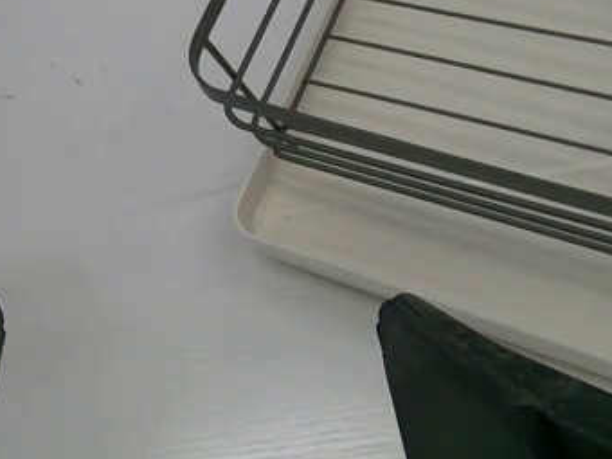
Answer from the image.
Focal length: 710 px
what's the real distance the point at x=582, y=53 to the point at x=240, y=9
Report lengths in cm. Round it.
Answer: 20 centimeters or so.
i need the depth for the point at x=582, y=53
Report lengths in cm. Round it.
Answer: 39 centimeters.
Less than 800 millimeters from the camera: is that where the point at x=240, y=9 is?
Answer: yes
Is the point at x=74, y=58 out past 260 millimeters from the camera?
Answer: yes
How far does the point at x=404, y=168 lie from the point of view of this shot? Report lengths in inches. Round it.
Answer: I'd estimate 15 inches.
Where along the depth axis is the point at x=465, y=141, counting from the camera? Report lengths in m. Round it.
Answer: 0.38 meters from the camera.
